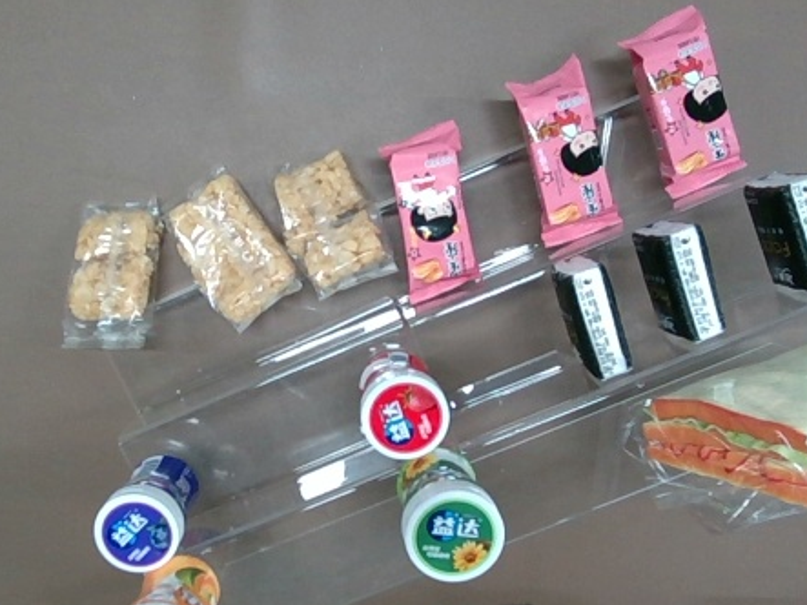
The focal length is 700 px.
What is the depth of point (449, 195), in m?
0.507
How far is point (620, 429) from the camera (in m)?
0.606
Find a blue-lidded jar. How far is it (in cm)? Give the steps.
Location: (141, 525)
Edge pixels: (122, 488), (179, 542)
Size in pixels = sqrt((179 - 122)^2 + (542 - 488)^2) = 79 px
Real size ≈ 5.0 cm
Depth = focal length * real size / size in pixels = 700 * 5.0 / 79 = 44.3 cm
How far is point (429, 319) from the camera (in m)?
0.590
